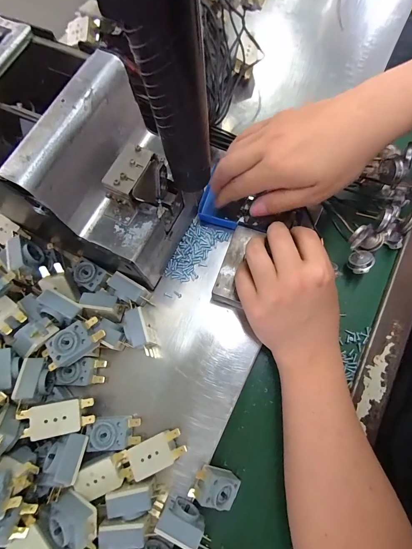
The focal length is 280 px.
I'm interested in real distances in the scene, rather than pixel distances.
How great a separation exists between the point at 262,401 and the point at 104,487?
16.1cm

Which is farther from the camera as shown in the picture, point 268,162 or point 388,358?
point 388,358

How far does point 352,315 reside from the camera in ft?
1.003

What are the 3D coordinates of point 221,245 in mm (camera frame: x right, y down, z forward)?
(17, -31, 319)

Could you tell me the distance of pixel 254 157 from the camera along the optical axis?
0.846 feet

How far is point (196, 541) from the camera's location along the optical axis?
0.204 m

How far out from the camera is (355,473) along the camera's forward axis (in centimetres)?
20.4

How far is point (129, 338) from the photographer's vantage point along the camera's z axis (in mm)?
264

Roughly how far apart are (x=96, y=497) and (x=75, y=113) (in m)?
0.293

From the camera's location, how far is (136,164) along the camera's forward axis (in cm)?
23.5

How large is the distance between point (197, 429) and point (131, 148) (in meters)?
0.255

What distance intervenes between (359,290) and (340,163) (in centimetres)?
15.0

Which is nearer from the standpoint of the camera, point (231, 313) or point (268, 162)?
point (268, 162)

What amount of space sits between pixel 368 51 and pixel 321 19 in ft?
0.328

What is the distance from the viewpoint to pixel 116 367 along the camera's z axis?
287mm

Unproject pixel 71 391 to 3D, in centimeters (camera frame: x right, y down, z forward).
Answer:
(-13.0, 11.5, 26.7)

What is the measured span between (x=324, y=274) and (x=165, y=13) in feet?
0.611

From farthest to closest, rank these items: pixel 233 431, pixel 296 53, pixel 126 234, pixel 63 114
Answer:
pixel 296 53 > pixel 233 431 > pixel 126 234 > pixel 63 114

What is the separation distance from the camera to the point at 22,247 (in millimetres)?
281

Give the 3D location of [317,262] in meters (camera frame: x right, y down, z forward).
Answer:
(0.092, -0.009, 0.229)

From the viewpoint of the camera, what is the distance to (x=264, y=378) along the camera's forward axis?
287 millimetres

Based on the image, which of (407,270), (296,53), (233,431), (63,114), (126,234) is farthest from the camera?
(296,53)

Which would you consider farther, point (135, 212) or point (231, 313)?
point (231, 313)
